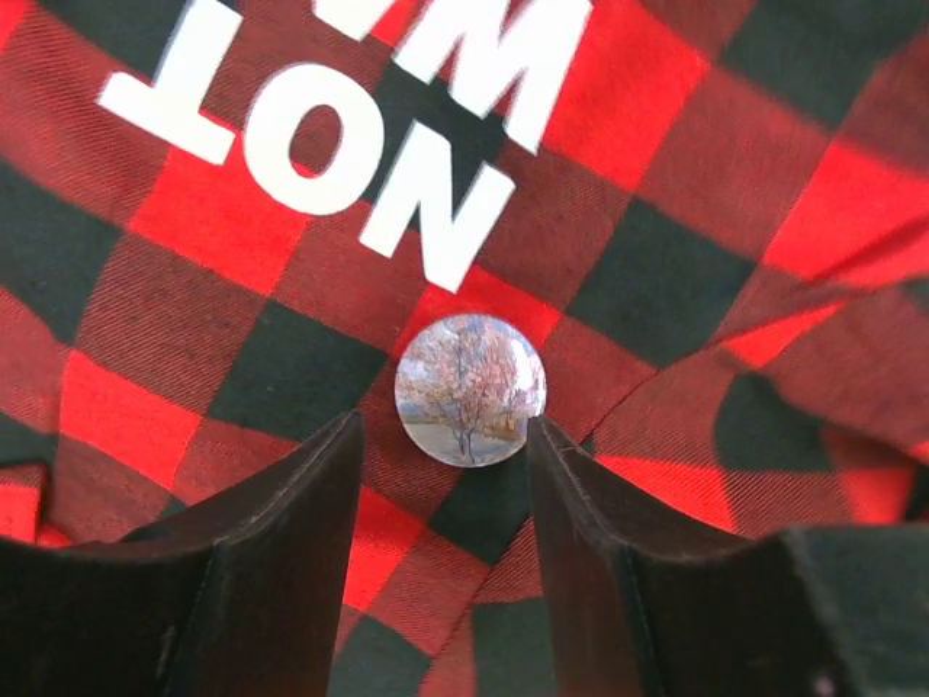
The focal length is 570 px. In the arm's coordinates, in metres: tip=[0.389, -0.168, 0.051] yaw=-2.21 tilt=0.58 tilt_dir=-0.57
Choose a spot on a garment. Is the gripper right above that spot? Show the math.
Garment: pixel (704, 250)
Spot straight below the gripper: (447, 411)
Error right in the image ≈ 0.068 m
Error up in the image ≈ 0.044 m
Image right, in the arm's axes = (cos(yaw), sin(yaw)) = (cos(-2.21), sin(-2.21)) = (-0.597, -0.803)
Image up, in the arm's axes = (-sin(yaw), cos(yaw)) = (0.803, -0.597)
Move = error right × image right + error up × image up = 0.068 × (-0.597, -0.803) + 0.044 × (0.803, -0.597) = (-0.005, -0.081) m
Target = tip + move = (0.389, -0.168) + (-0.005, -0.081) = (0.384, -0.249) m
Length of the move = √((-0.005)² + (-0.081)²) = 0.081 m
Lined up (within 0.02 m)? 0.081 ≥ 0.02, so no
